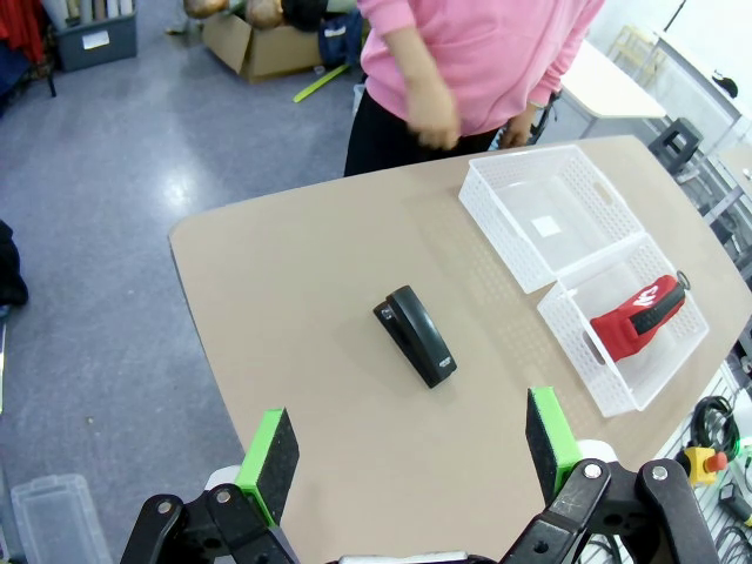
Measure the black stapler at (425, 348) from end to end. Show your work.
True span: about 11.2 cm
Edges: (389, 295), (446, 377)
Apparent span = sqrt((446 - 389)^2 + (377 - 295)^2) = 100 px
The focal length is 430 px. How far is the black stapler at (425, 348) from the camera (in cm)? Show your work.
Distance = focal length * true span / apparent span = 430 * 11.2 / 100 = 48.2 cm
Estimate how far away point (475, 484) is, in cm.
44.1
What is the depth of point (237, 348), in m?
0.454
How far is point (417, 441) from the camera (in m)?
0.453
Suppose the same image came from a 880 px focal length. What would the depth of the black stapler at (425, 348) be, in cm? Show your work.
Distance = focal length * true span / apparent span = 880 * 11.2 / 100 = 98.6 cm
